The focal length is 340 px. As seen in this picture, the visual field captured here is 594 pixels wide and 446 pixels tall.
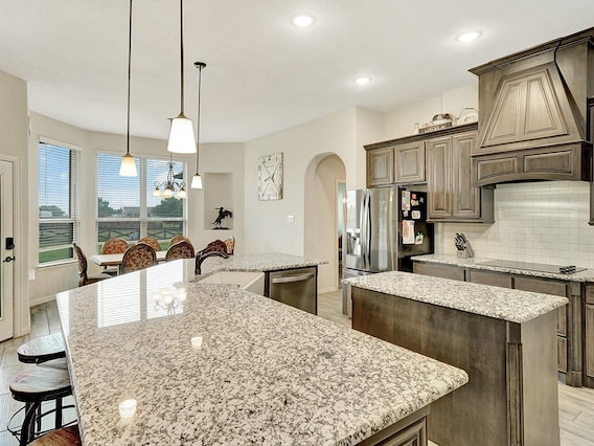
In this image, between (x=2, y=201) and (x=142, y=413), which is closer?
(x=142, y=413)

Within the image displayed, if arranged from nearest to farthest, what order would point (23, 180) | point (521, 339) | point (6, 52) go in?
point (521, 339) → point (6, 52) → point (23, 180)

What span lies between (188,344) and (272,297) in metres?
1.83

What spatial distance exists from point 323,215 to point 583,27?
3.95 m

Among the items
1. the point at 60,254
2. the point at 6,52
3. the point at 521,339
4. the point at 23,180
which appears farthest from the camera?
the point at 60,254

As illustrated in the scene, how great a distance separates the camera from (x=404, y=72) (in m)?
3.69

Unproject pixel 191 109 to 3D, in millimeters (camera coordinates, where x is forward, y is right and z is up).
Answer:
(4942, -1515, 1634)

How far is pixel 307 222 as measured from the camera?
5.73 meters

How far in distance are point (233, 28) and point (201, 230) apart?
5000mm

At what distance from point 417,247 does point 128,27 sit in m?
3.70

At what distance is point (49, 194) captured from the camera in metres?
5.52

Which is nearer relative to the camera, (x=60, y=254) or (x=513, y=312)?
(x=513, y=312)

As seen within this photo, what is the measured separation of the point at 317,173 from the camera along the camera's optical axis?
5.81 metres

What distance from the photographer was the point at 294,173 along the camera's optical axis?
5808mm

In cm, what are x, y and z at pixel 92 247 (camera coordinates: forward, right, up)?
(618, -370, -44)

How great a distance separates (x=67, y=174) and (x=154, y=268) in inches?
174

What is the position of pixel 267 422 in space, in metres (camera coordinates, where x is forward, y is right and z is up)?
(0.70, -0.06, -0.40)

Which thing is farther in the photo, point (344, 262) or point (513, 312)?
point (344, 262)

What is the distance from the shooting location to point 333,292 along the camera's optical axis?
19.6ft

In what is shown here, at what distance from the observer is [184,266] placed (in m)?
2.81

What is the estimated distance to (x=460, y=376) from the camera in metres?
0.96

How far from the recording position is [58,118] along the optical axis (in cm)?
542

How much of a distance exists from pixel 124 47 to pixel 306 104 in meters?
2.32
